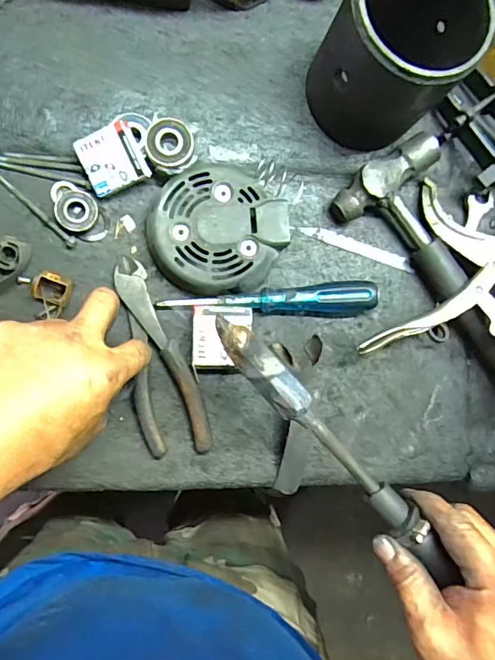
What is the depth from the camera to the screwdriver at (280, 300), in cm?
42.2
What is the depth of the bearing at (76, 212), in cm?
40.5
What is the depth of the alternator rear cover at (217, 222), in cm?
41.6
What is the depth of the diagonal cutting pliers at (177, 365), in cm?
41.1
